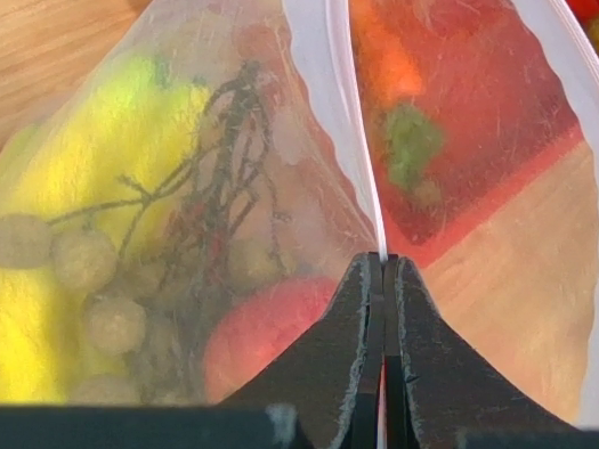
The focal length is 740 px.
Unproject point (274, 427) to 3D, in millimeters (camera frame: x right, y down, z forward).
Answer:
(-1, 9, 35)

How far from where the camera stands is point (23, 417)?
0.036 meters

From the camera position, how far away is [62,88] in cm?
45.7

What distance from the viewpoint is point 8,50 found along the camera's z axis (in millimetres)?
449

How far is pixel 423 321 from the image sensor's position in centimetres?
10.8

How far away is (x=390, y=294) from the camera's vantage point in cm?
12.3

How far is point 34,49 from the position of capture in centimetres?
45.6

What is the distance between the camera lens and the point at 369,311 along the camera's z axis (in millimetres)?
113

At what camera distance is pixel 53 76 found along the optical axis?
1.496 feet

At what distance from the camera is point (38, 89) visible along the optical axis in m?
0.451
